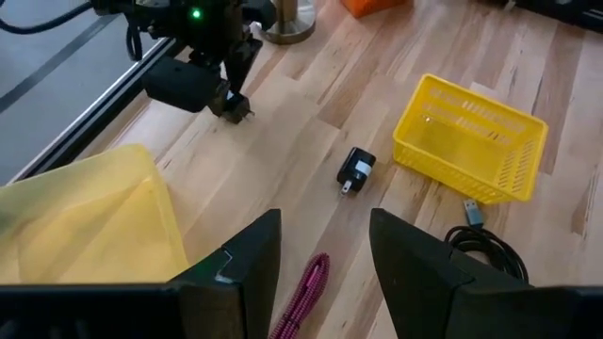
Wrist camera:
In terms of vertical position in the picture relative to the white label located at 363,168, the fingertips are further down.
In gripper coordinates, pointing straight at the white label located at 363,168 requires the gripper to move down.
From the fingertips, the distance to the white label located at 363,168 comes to 25.5 centimetres.
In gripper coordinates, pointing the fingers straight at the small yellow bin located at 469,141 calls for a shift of 21.5 centimetres to the right and 4.6 centimetres down.
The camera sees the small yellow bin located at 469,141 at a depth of 41.3 centimetres.
